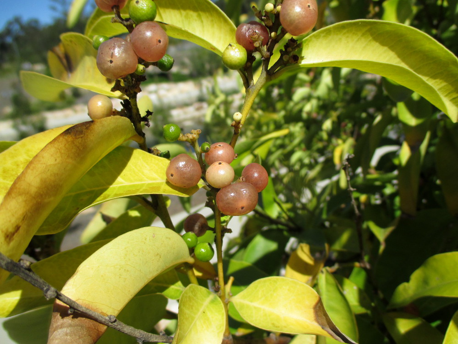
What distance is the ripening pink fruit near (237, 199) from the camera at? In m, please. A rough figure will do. Around 0.13 m.
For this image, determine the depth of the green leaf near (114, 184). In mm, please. Roughly 141 mm.
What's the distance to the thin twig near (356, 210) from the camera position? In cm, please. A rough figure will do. That's 19 cm.
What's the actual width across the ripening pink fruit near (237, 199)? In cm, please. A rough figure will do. I'd estimate 1 cm.
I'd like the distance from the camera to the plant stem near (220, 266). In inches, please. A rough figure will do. Close to 6 in.
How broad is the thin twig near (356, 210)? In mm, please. Just about 2 mm.
